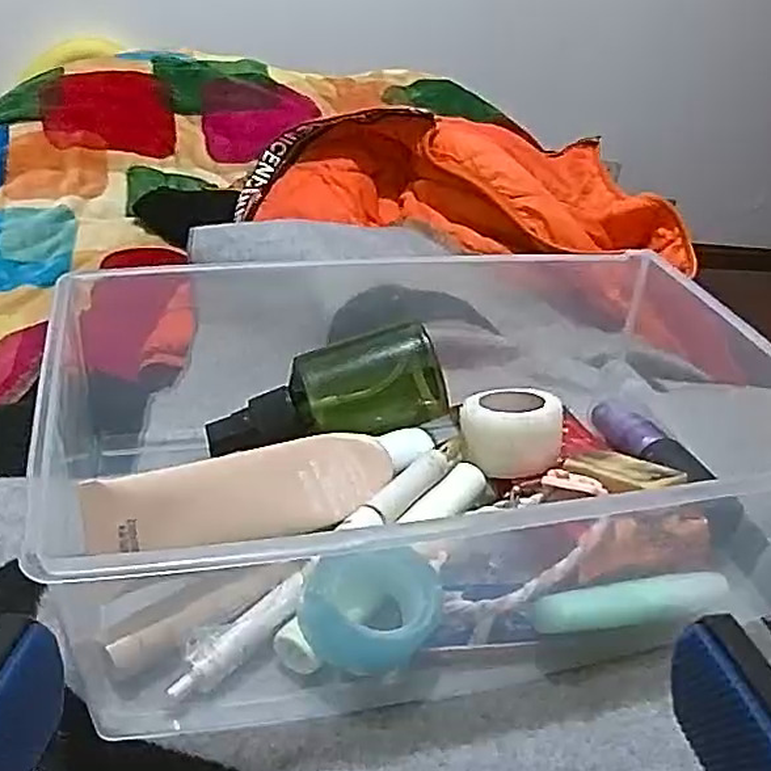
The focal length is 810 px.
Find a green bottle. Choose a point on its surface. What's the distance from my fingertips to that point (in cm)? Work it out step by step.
Where the fingertips would meet: pixel (368, 612), depth ≈ 13.1 cm
Green bottle: pixel (379, 380), depth ≈ 30.5 cm
Ahead = object depth − fingertip depth = 30.5 − 13.1 = 17.4 cm
Right of the fingertips ≈ 0.4 cm
Down from the fingertips ≈ -4.3 cm
Total distance = √(ahead² + right² + down²) = √(17.4² + 0.4² + (-4.3)²) = 17.9 cm
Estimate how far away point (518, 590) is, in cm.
20.3
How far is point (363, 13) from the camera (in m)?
1.674
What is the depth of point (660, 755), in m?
0.211
